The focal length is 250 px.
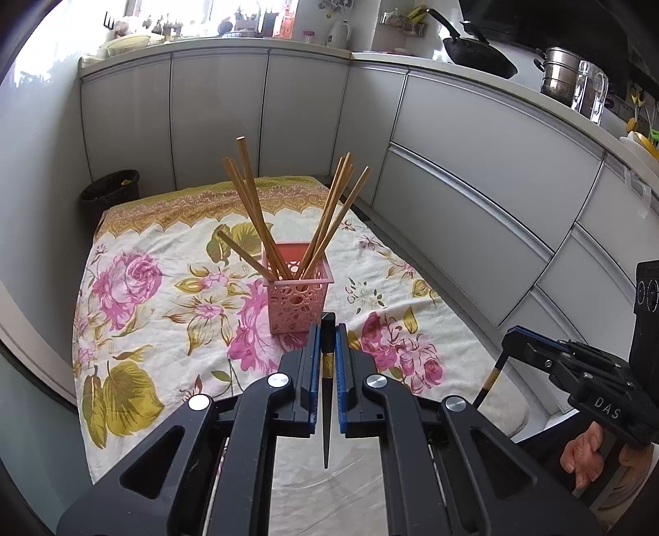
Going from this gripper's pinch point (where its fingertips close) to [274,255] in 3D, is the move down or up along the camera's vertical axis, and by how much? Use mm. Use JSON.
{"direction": "up", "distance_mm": 52}

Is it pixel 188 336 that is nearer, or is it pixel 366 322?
pixel 188 336

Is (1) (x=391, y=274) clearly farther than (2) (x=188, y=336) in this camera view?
Yes

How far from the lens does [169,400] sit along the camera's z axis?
22.6 cm

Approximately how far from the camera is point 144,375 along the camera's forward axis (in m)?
0.238

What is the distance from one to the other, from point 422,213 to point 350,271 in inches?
22.53

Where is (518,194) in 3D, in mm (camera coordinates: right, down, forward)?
(527, -211, 544)

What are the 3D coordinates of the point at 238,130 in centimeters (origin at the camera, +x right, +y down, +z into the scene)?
(-39.6, -60.6, 93.4)

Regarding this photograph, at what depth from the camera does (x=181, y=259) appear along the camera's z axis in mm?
397

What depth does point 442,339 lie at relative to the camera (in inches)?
14.21

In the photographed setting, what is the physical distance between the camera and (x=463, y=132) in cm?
63.2

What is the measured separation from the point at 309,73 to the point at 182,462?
4.125 feet

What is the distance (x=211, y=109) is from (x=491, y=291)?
124.4 centimetres

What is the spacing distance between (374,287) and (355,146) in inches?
36.02

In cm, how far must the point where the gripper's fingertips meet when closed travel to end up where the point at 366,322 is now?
24.0

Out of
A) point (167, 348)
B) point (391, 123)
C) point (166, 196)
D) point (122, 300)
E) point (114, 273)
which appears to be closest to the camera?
point (167, 348)

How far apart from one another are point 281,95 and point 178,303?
39.45 inches

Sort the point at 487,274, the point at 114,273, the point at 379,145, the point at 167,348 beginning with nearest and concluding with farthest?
1. the point at 167,348
2. the point at 114,273
3. the point at 487,274
4. the point at 379,145

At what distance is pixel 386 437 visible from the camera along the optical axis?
0.063m

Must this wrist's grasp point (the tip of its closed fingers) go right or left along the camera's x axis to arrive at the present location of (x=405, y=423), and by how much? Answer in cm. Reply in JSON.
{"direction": "right", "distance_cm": 2.1}

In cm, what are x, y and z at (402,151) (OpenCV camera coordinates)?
(27.9, -45.5, 87.8)

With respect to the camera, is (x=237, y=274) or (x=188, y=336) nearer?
(x=188, y=336)

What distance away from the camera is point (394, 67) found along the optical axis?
743 millimetres

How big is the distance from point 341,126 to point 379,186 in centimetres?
40.8

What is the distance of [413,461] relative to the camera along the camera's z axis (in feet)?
0.151

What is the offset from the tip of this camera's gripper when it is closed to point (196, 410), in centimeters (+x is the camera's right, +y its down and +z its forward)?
(-4.1, 0.9, -6.8)

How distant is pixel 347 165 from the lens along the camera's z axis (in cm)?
29.4
